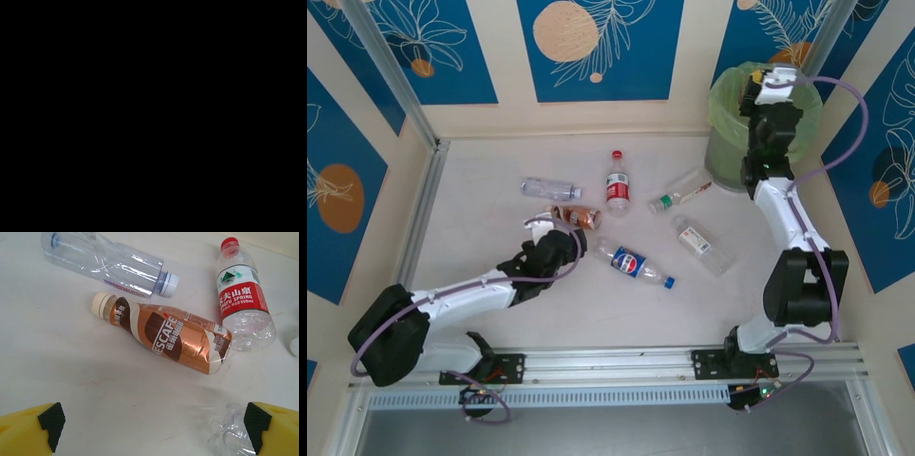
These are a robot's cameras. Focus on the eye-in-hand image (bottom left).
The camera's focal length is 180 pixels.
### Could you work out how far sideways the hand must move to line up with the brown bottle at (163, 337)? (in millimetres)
12 millimetres right.

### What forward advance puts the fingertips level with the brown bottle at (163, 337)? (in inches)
4 inches.

